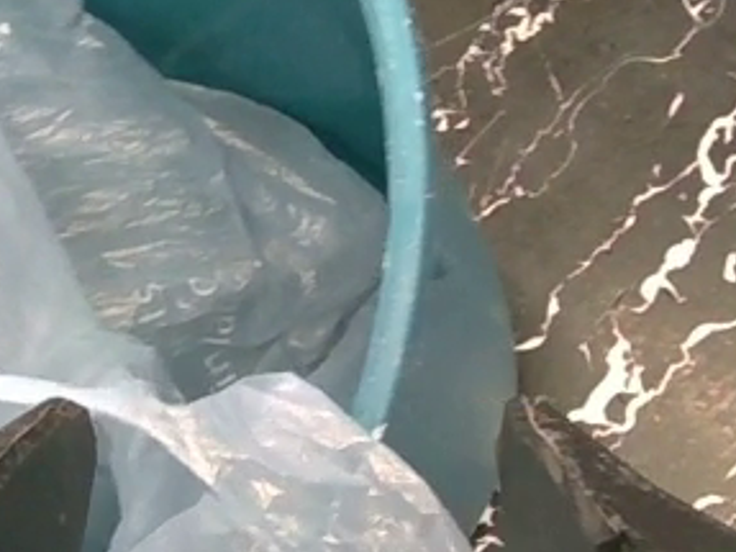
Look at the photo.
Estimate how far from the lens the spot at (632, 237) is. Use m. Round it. 0.44 m
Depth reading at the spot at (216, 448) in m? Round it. 0.17 m
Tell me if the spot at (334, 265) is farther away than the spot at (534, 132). no
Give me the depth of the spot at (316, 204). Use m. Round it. 0.38 m
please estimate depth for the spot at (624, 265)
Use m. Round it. 0.44 m
